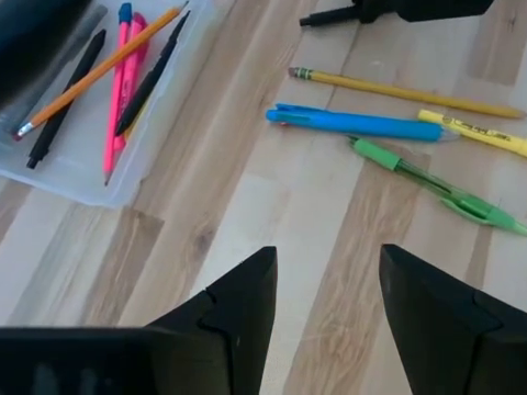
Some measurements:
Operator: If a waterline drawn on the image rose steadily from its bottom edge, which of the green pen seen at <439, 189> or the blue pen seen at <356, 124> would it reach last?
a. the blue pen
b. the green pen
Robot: a. the blue pen
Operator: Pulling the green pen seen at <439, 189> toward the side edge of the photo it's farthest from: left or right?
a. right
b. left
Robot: b. left
